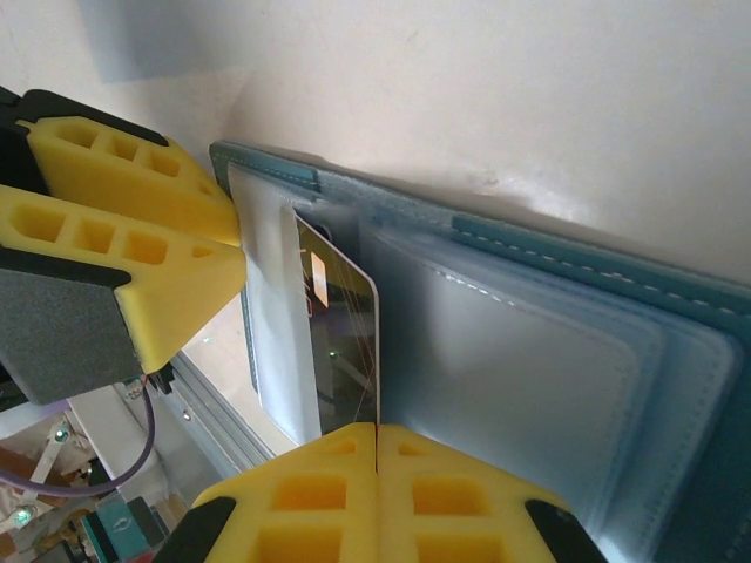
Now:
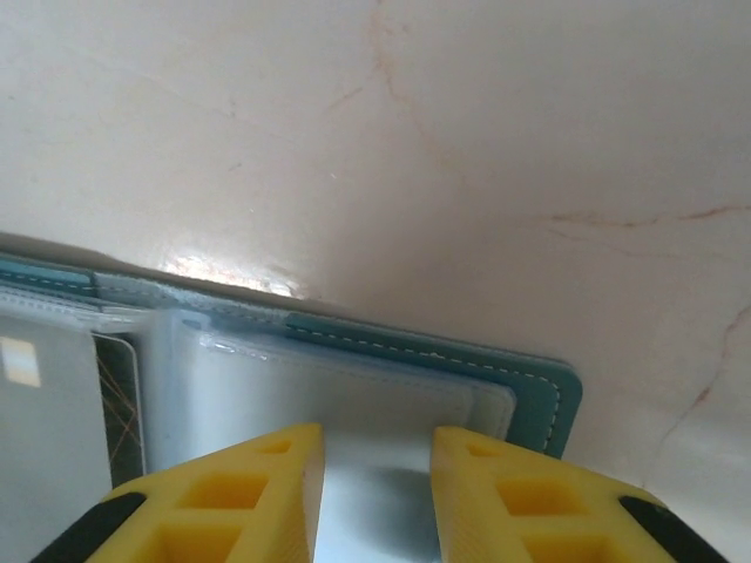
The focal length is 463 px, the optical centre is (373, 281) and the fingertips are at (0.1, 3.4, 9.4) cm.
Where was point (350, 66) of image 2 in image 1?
out of view
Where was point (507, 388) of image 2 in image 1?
[726, 336]
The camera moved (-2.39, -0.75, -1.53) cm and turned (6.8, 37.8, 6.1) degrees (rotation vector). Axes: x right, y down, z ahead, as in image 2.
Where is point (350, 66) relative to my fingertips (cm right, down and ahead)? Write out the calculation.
Same point in image 1: out of view, so can't triangulate
Estimated depth ≈ 7.5 cm
Right of the camera = (x − centre x) × depth / focal length = (350 − 373) × 7.5 / 463 = -0.4 cm
Down from the camera = (y − centre y) × depth / focal length = (66 − 281) × 7.5 / 463 = -3.5 cm
Offset = (right, down, depth) − fingertips = (-0.4, -3.5, 7.5) − (0.1, 3.4, 9.4) = (-0.5, -6.9, -1.9) cm
Between the fingers? no
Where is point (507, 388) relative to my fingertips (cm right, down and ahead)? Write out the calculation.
Same point in image 1: (726, 336)
Lens distortion: small
With the camera's turn undone = (726, 336) rotated by (-6.8, -37.8, -6.1) degrees = (377, 361)
Parallax in x = 377 − 507 = -130 px
Pixels from centre = 377 − 373 = 4 px
Depth = (focal length × move right − pixels from centre × move ahead) / parallax = (463 × (-2.39) − 4 × (-1.53)) / (-130) = (-1106.57 − (-6.12)) / (-130) = -1100.45 / (-130) = 8.5 cm
Right of the camera = (x − centre x) × depth / focal length = (507 − 373) × 8.5 / 463 = 2.5 cm
Down from the camera = (y − centre y) × depth / focal length = (388 − 281) × 8.5 / 463 = 2.0 cm
Offset = (right, down, depth) − fingertips = (2.5, 2.0, 8.5) − (0.1, 3.4, 9.4) = (2.4, -1.4, -0.9) cm
Between the fingers? maybe
